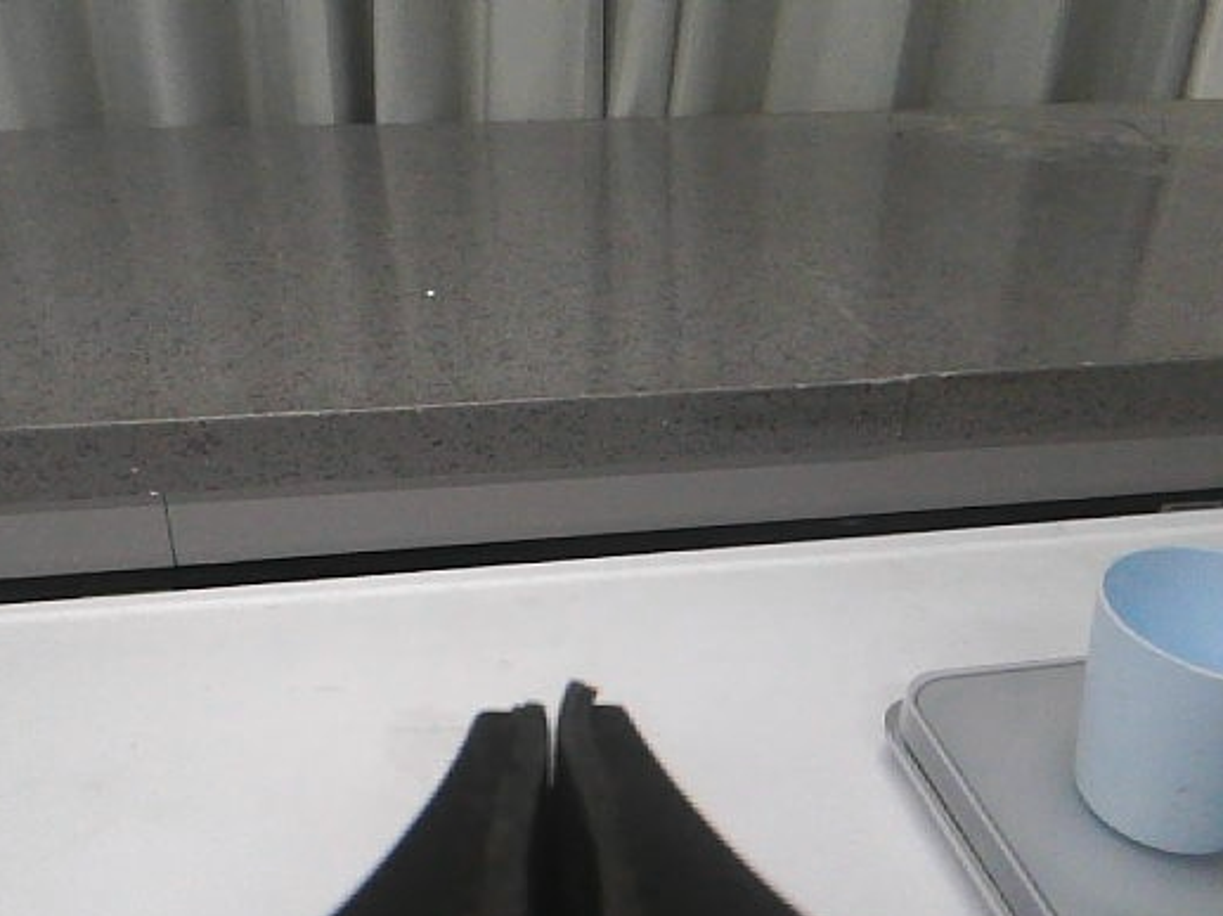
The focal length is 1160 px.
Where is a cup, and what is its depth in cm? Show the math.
Pixel: (1191, 727)
Edges: (1178, 850), (1214, 549)
Size in pixels = √((1214 − 1178)² + (850 − 549)²) = 303 px
True size ≈ 10.1 cm
Distance = focal length × true size / size in pixels = 1160 × 10.1 / 303 = 38.7 cm
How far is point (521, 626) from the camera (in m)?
0.561
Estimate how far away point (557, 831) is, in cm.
11.1
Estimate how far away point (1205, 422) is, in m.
0.623
